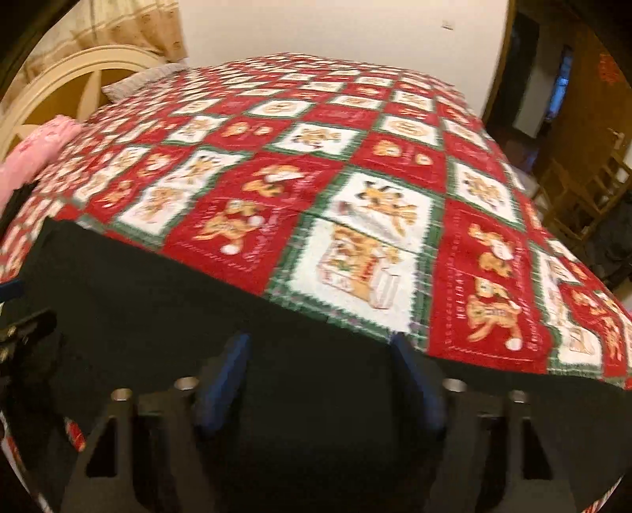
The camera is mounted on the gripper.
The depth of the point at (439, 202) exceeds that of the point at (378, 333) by 0.062 m.
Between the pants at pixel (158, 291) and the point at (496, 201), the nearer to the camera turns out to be the pants at pixel (158, 291).
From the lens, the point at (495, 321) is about 0.123 m away.
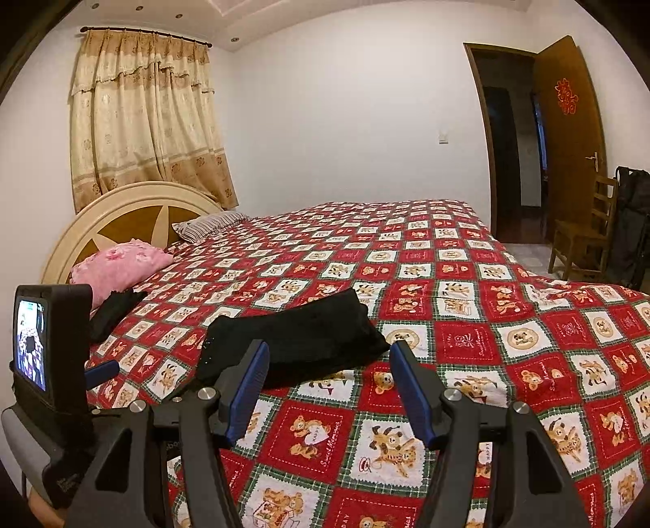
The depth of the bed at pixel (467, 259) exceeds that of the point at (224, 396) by 0.478 m.
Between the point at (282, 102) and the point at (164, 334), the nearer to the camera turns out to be the point at (164, 334).
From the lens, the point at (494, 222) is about 2.005 m away.
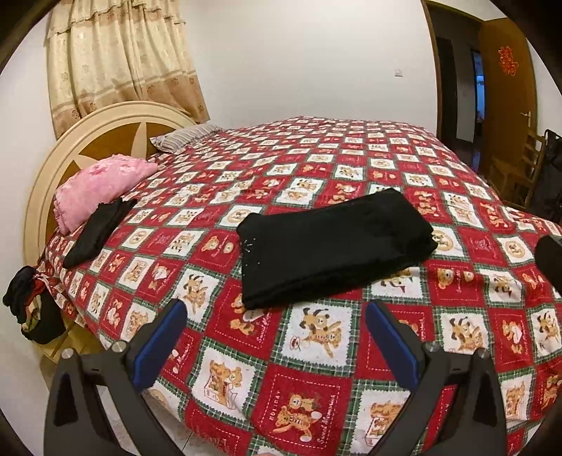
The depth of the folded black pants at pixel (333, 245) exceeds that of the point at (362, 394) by 0.112 m.
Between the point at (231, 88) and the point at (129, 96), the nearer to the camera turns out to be the point at (129, 96).
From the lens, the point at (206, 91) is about 1.804 m away.
